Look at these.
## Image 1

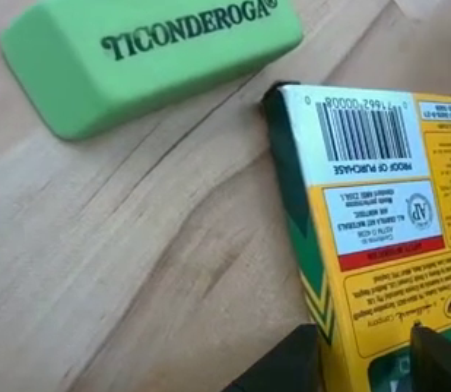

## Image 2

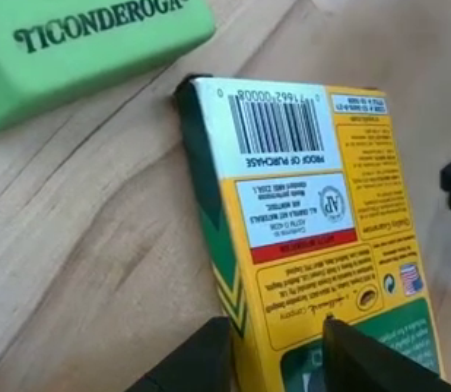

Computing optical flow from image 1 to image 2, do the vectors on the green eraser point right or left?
Left.
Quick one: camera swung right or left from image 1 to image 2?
Right.
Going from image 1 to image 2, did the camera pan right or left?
Right.
